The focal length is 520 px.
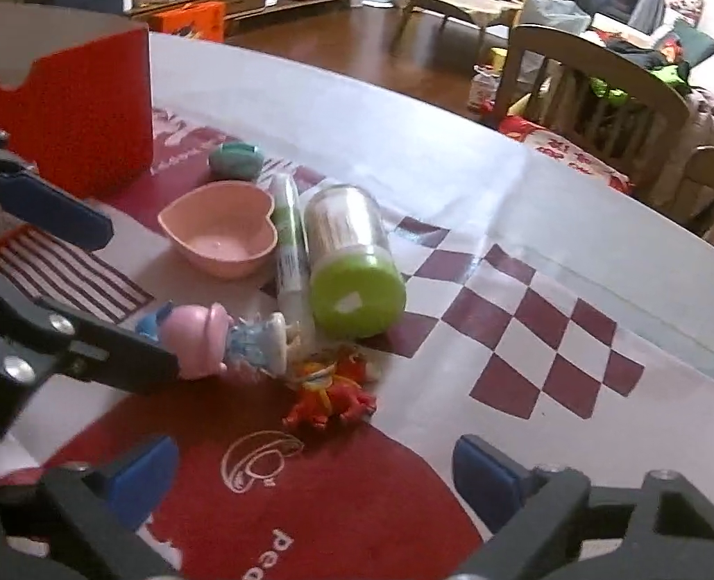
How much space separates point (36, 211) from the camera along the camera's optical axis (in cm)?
17.9

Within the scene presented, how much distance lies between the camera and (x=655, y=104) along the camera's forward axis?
3.162ft

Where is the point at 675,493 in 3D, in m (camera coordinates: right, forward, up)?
(0.060, 0.077, -0.036)

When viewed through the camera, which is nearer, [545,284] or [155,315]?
[155,315]

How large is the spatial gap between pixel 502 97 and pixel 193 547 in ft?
4.01

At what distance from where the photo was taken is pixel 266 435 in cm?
20.9

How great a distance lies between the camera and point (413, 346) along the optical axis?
0.824 feet

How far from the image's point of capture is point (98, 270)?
0.876 ft

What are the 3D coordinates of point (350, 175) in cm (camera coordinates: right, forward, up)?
(-0.5, 38.8, 8.7)

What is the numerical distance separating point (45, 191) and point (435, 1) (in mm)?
3262

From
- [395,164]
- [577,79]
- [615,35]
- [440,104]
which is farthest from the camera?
[440,104]

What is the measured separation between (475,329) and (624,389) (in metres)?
0.10

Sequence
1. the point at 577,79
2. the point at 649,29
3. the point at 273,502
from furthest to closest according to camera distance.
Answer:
the point at 649,29 > the point at 577,79 > the point at 273,502

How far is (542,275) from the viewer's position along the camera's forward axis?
320 mm

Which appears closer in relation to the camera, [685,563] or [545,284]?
[685,563]

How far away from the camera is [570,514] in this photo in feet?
0.25

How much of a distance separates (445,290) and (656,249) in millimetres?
243

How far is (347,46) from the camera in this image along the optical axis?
10.266ft

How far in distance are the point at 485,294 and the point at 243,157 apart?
0.19m

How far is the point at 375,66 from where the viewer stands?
2886 mm

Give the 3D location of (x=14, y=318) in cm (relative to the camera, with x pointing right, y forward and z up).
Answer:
(-7.8, 10.0, -0.6)

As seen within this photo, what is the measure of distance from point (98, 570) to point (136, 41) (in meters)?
0.32

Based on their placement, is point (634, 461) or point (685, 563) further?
point (634, 461)
